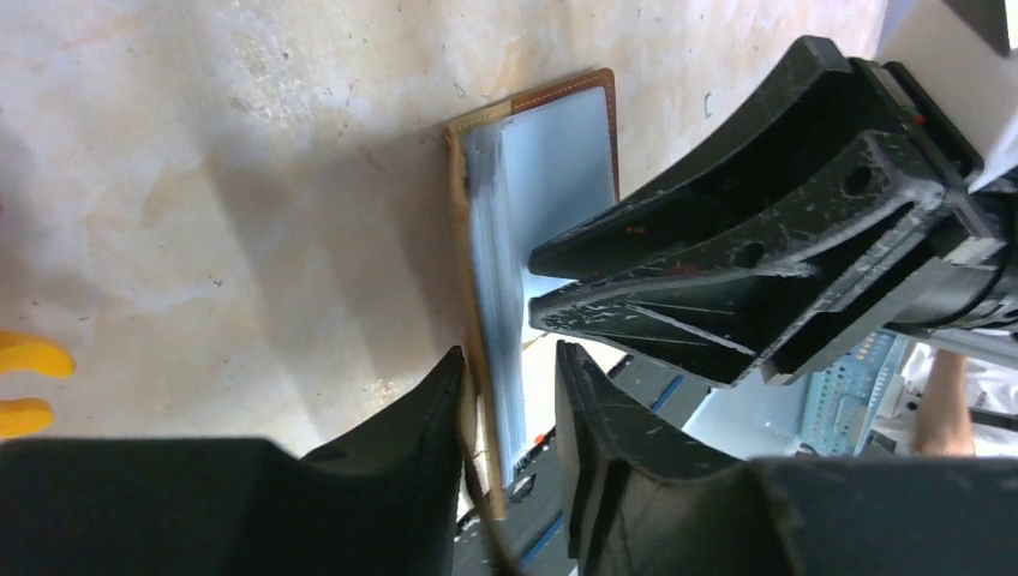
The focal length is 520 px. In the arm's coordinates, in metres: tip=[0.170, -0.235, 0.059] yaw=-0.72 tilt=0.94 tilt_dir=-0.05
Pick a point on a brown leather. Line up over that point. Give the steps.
Brown leather: at (556, 90)
Spot straight below the gripper: (414, 310)
Offset right in the picture ≈ 0.069 m
Offset up in the picture ≈ 0.073 m
Picture right, in the arm's axes = (cos(yaw), sin(yaw)) = (cos(-0.72), sin(-0.72)) = (0.752, -0.659)
Picture up, in the arm's axes = (-sin(yaw), cos(yaw)) = (0.659, 0.752)
Move = offset right × picture right + offset up × picture up = 0.069 × (0.752, -0.659) + 0.073 × (0.659, 0.752) = (0.100, 0.009) m
Target = tip + move = (0.170, -0.235) + (0.100, 0.009) = (0.270, -0.226) m
Distance to move = √(0.100² + 0.009²) = 0.100 m
Already lined up (within 0.02 m)? 0.100 ≥ 0.02, so no
